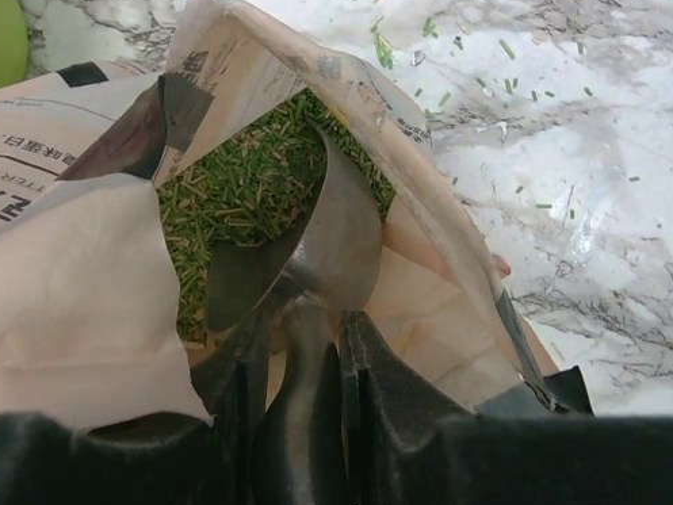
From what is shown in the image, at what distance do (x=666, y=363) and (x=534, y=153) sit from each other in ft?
0.428

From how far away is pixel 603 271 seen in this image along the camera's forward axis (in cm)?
28.0

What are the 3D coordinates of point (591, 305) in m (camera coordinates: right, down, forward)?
(0.135, 0.028, 0.283)

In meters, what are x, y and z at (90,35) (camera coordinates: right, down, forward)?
(-0.147, -0.129, 0.314)

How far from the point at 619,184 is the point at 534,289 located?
6.9 centimetres

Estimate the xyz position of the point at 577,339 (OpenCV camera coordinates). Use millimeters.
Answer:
(129, 46, 285)

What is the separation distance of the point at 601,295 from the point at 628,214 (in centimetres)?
4.4

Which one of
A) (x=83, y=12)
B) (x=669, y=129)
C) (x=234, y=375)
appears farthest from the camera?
(x=83, y=12)

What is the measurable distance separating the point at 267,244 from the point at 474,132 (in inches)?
6.33

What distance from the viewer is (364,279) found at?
170 mm

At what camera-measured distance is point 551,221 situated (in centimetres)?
28.2

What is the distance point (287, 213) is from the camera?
16.8cm

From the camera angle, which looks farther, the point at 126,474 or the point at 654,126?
the point at 654,126

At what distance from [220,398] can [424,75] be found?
24.3 cm

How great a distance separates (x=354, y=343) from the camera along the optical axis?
11.6 cm

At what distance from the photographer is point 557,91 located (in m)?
0.276

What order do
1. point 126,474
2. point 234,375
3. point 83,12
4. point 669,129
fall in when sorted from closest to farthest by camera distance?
point 126,474, point 234,375, point 669,129, point 83,12

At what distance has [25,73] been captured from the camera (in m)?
0.319

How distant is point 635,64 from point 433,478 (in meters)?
0.299

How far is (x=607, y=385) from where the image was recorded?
28.5cm

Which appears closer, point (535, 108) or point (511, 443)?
point (511, 443)

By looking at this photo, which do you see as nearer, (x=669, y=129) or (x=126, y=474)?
(x=126, y=474)

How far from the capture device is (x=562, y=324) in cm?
28.6
